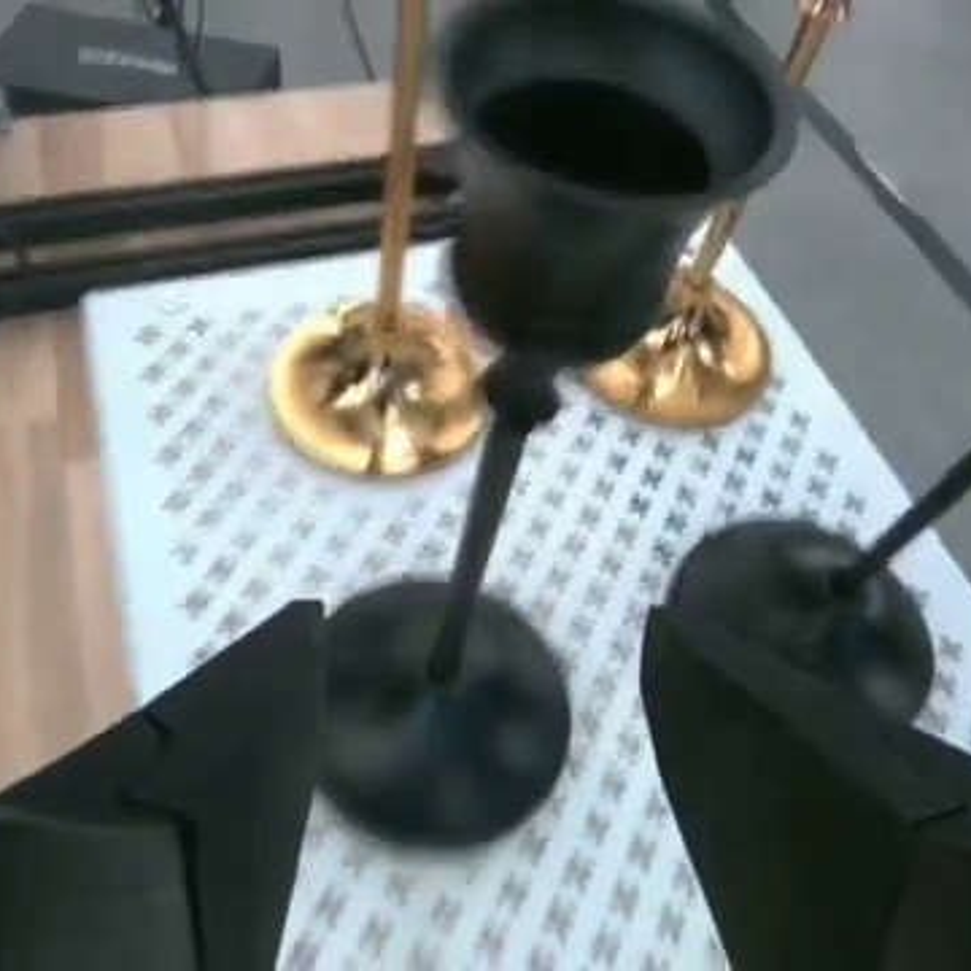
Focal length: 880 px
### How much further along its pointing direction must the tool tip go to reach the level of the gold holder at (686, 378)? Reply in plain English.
The fingertips would draw level with the gold holder at (686, 378) after a forward move of 16.9 cm.

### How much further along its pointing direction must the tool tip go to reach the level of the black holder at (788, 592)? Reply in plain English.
The fingertips would draw level with the black holder at (788, 592) after a forward move of 10.0 cm.

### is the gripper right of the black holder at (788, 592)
Nope.

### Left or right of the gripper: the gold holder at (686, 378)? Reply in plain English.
Horizontally, the gold holder at (686, 378) is offset from the gripper to the right.

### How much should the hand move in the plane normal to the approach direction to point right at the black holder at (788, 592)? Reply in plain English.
The alignment correction needed for the black holder at (788, 592) in the tool frame is 8.5 cm to the right and 4.5 cm down.

